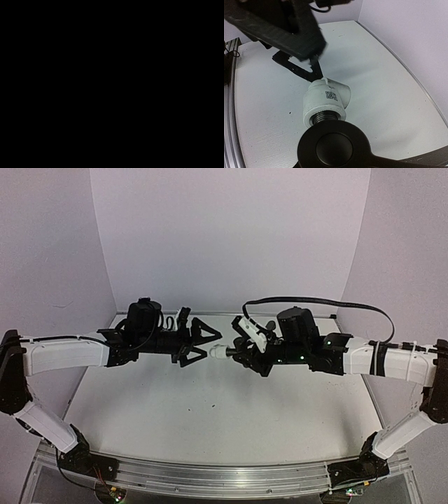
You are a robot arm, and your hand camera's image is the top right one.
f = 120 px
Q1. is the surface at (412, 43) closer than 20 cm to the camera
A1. Nope

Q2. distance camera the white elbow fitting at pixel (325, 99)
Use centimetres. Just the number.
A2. 9

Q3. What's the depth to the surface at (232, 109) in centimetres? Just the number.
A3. 29

